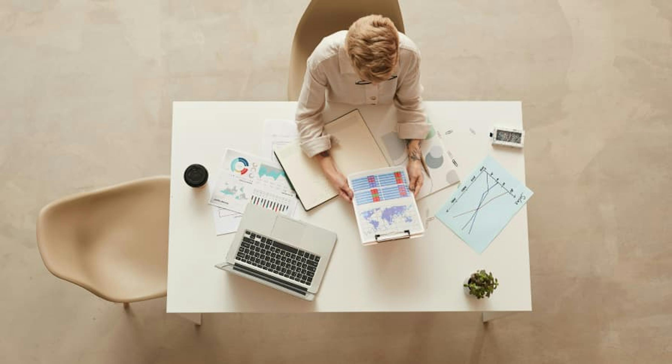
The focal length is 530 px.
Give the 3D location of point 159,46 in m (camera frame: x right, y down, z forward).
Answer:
(-0.92, -0.70, 2.74)

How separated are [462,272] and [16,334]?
2089 mm

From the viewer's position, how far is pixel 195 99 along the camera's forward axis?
2.71m

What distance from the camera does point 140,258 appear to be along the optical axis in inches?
82.0

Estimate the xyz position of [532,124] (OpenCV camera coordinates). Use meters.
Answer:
(1.01, -0.30, 2.72)

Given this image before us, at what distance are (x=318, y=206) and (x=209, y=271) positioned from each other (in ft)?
1.44

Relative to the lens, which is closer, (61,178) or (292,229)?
(292,229)

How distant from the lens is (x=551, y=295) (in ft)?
8.39

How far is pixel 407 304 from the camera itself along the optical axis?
179cm

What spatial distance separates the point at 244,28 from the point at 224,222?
1327 millimetres

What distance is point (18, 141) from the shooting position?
2.65 metres

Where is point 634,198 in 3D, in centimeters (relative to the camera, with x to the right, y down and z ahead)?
(151, 9, 266)

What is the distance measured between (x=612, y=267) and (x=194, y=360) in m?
2.07

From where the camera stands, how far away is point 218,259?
5.96 ft

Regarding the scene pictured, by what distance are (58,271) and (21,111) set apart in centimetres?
132

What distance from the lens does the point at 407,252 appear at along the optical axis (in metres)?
1.83

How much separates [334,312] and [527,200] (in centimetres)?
98

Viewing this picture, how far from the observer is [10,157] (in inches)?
104

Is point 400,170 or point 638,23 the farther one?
point 638,23

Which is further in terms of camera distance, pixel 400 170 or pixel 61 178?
pixel 61 178

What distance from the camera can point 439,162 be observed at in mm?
1891
